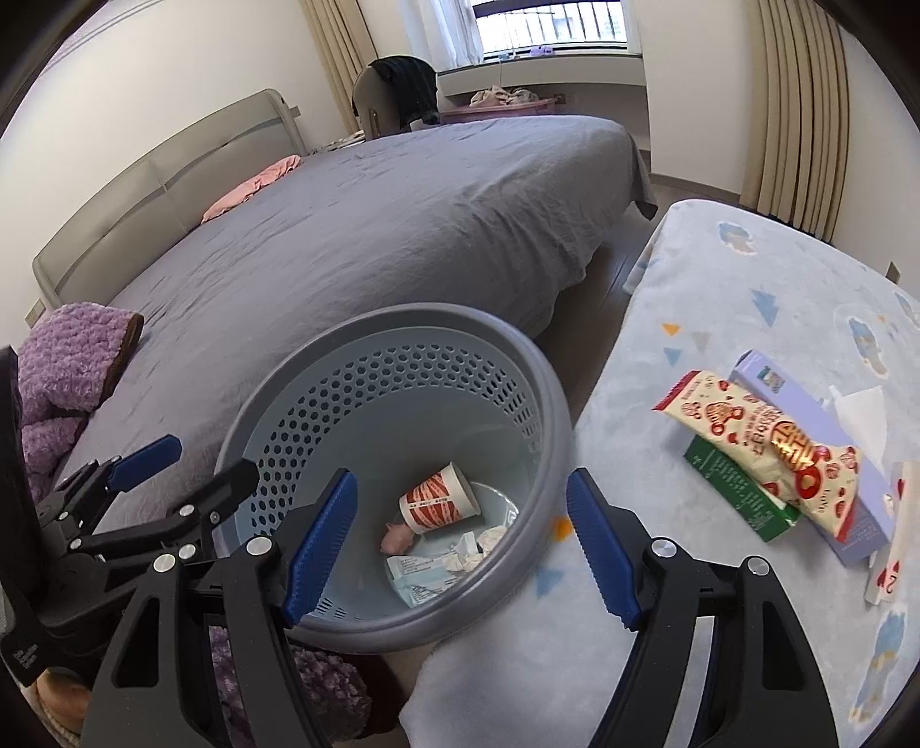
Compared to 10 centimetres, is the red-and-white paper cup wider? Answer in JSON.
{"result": false}
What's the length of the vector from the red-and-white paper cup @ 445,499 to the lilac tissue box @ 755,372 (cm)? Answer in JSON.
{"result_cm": 33.1}
